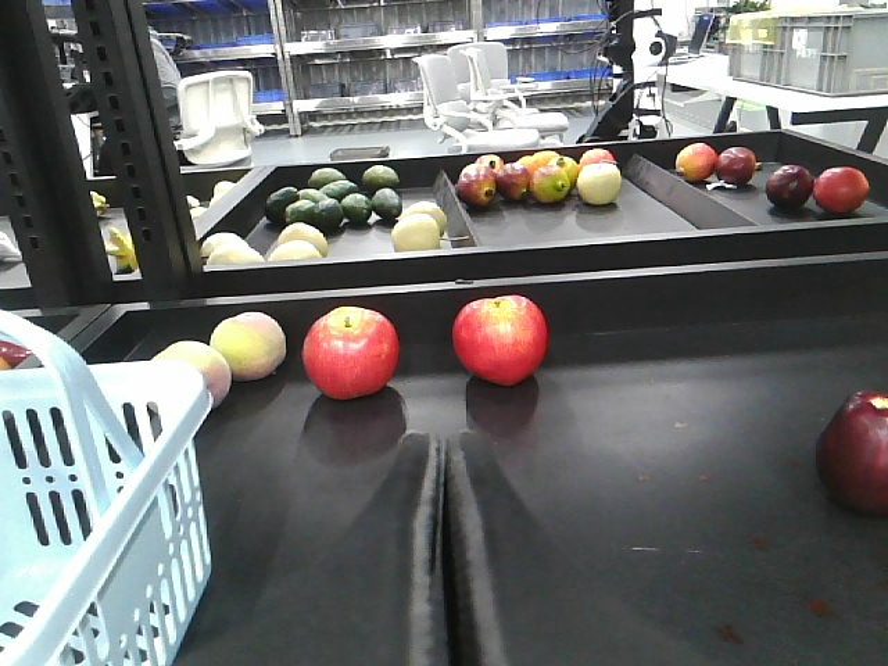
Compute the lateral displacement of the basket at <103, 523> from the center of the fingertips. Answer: 152 mm left.
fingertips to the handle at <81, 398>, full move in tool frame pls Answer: Move the gripper 158 mm left, 75 mm down and 174 mm forward.
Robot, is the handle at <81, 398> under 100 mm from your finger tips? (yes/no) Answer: no
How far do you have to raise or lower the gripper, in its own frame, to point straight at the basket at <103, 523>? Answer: I'd say 131 mm down.
